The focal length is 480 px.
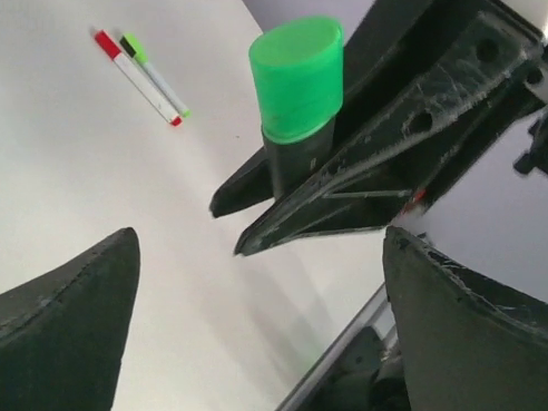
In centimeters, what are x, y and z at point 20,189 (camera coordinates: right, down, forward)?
(-20.3, -1.3, 37.7)

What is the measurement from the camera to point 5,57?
41.0 centimetres

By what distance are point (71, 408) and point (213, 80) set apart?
50.4 cm

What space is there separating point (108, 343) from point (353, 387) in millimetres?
371

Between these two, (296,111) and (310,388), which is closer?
(296,111)

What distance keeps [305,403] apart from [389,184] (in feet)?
1.049

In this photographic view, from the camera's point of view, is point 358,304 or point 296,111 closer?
point 296,111

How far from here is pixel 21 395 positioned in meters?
0.079

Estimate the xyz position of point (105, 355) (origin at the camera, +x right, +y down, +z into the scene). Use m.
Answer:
(-0.042, 0.037, 0.119)

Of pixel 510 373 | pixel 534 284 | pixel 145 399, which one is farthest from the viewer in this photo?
pixel 534 284

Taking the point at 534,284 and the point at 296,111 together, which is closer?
the point at 296,111

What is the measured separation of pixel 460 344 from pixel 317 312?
0.444m

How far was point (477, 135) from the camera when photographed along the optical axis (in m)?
0.197

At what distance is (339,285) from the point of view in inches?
22.23

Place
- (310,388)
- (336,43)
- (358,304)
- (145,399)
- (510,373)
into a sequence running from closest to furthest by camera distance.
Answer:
(510,373)
(336,43)
(145,399)
(310,388)
(358,304)

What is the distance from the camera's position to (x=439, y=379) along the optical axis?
10.6 cm

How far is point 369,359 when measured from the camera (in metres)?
0.526

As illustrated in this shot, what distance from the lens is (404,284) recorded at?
0.128 metres

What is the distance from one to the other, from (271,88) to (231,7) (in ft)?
1.876

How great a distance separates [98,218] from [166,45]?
0.779 ft

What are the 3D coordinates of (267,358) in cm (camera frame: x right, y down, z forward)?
(-0.6, 14.5, 46.3)

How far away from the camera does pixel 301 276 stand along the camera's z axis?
1.746 feet

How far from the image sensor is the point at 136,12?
53.0cm
